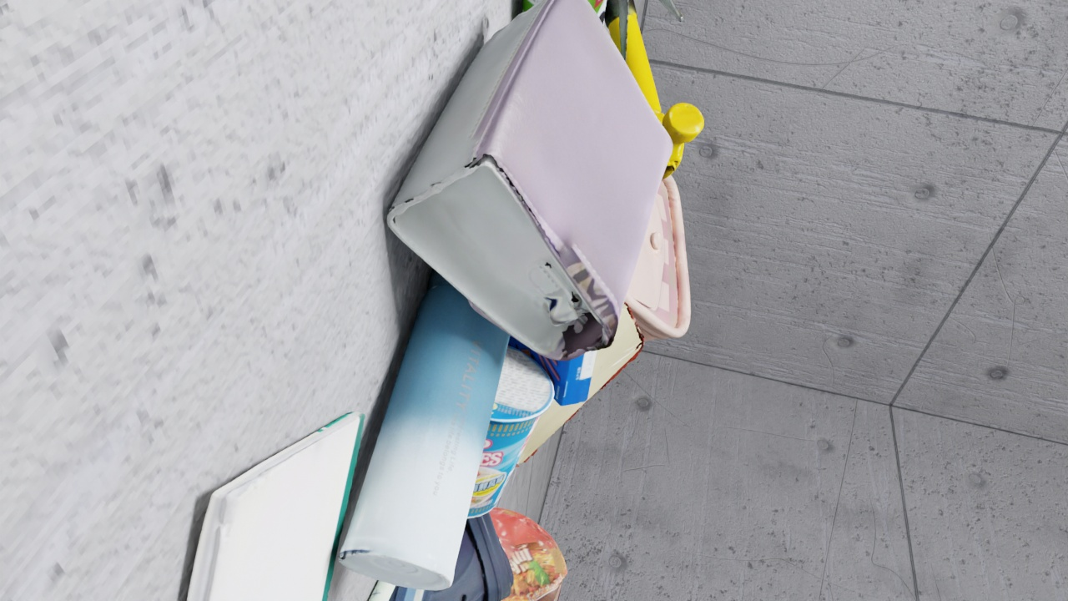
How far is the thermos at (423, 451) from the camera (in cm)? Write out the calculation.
Edge pixels: (463, 295), (370, 577)
Real size across the view: about 18.2 cm
Size in the image = sqrt((463 - 370)^2 + (577 - 295)^2) = 297 px
Focal length: about 770 px
Distance = focal length * real size / size in the image = 770 * 18.2 / 297 = 47.2 cm
